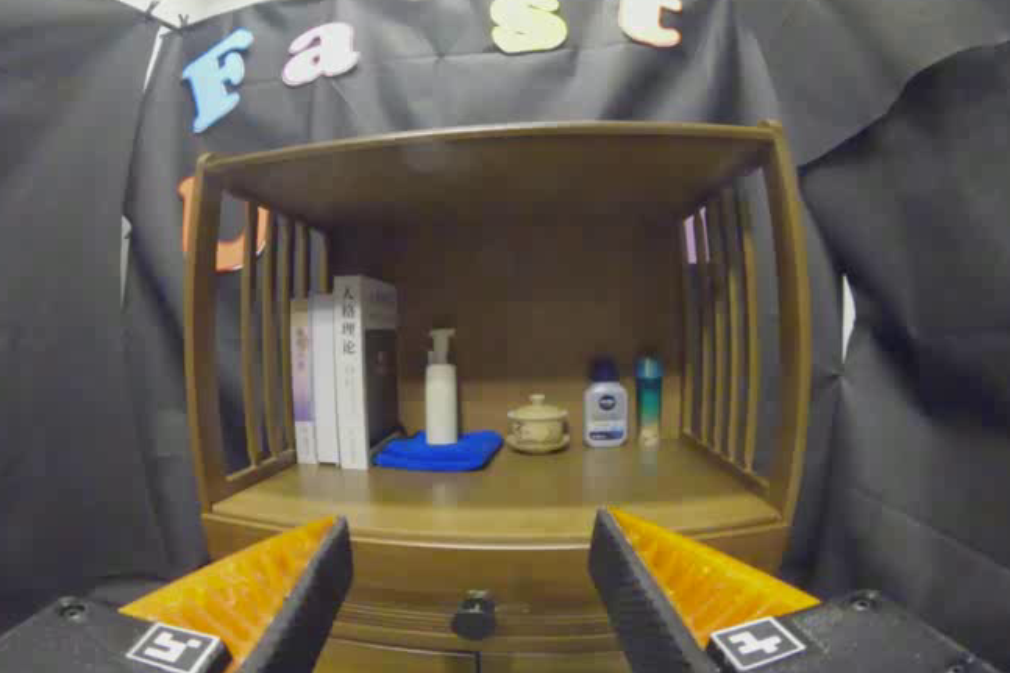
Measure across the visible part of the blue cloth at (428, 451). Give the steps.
Actual span ≈ 14.9 cm
Opposite edges: (376, 451), (497, 451)
Apparent span = 497 - 376 = 121 px
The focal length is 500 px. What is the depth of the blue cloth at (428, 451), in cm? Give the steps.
Distance from the camera = focal length · actual span / apparent span = 500 · 14.9 / 121 = 61.6 cm
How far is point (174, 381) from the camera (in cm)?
105.5
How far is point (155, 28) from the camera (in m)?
1.058
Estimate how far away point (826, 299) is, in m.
0.857
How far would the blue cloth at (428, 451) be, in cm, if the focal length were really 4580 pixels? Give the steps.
Distance from the camera = focal length · actual span / apparent span = 4580 · 14.9 / 121 = 564.0 cm
